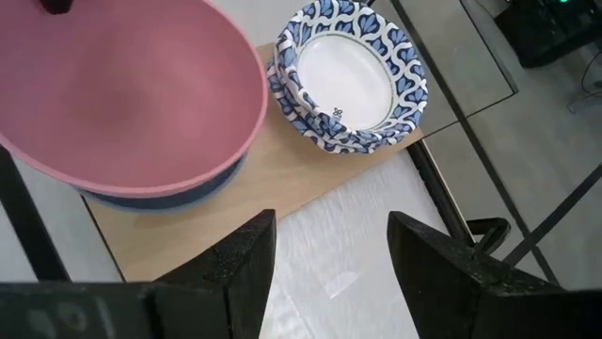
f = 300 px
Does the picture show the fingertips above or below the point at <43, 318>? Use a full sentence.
The fingertips appear above the point at <43, 318> in the picture.

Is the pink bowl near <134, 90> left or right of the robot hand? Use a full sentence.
The pink bowl near <134, 90> lies to the gripper's left.

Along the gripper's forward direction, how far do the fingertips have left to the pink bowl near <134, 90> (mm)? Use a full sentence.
The fingertips would draw level with the pink bowl near <134, 90> after a forward move of 129 mm.

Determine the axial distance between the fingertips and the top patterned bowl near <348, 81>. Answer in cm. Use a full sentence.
The remaining forward travel before the fingers are even with the top patterned bowl near <348, 81> is 29.0 cm.

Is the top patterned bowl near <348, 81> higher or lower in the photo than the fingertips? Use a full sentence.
The top patterned bowl near <348, 81> is higher in the photo.

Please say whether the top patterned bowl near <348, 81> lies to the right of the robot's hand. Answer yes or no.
yes

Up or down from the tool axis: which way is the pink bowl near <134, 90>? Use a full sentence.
For pointing at the pink bowl near <134, 90>, the required vertical shift in the gripper frame is up.

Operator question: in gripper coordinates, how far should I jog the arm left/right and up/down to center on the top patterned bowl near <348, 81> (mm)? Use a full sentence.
The sideways and vertical offset from the gripper's axis to the top patterned bowl near <348, 81> is 40 mm right and 27 mm up.

